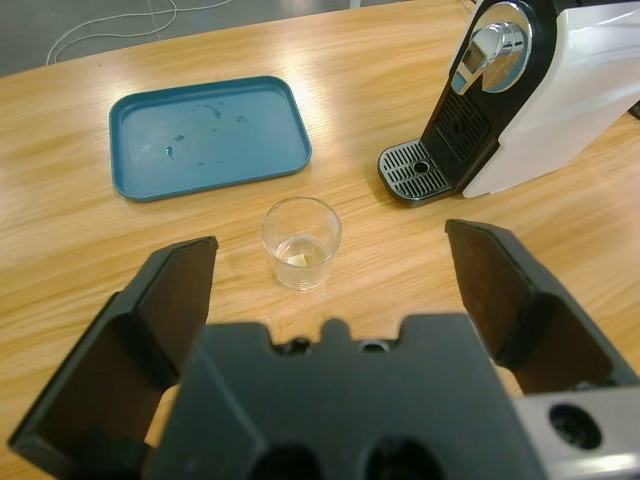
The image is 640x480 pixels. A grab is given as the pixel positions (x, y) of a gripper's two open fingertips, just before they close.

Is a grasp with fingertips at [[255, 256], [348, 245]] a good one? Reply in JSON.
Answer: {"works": true}

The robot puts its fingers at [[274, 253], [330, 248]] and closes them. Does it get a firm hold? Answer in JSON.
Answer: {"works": false, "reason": "too_narrow"}

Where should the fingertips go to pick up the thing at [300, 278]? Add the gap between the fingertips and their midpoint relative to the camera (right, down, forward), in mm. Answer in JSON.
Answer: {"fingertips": [[254, 239], [348, 242]], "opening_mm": 90, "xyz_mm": [-24, -18, 286]}

